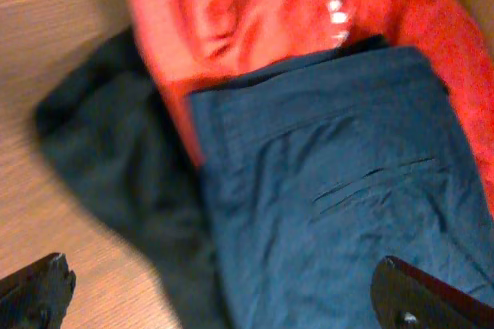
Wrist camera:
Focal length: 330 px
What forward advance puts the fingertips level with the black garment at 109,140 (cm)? 11.4
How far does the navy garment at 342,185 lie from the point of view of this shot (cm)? 24.7
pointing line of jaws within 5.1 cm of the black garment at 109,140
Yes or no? No.
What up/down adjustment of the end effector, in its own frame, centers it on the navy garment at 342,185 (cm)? 5.4 down
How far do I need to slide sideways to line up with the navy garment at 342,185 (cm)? 9.2 right
